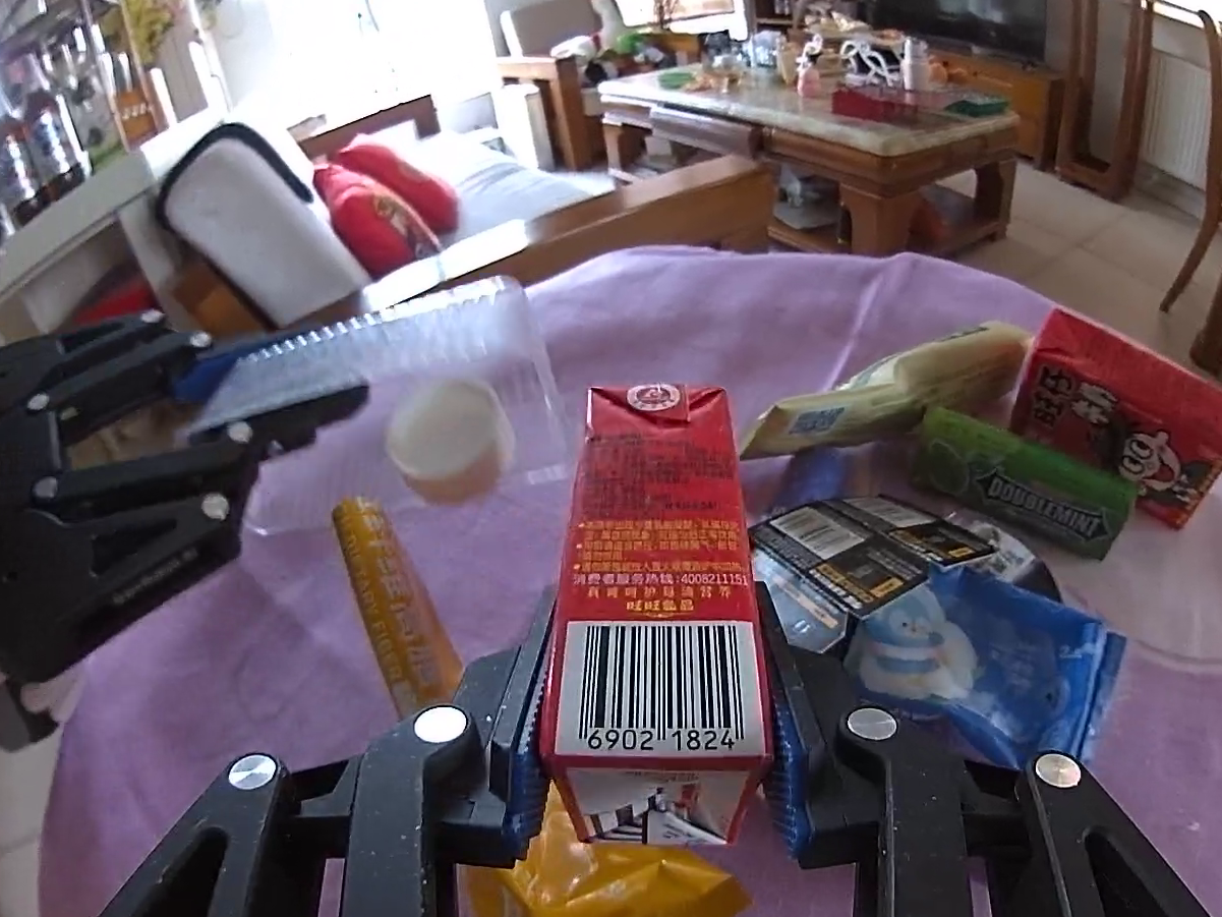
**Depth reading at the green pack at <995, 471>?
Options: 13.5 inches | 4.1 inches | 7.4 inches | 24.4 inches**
7.4 inches

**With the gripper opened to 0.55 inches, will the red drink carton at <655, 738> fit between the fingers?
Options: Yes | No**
No

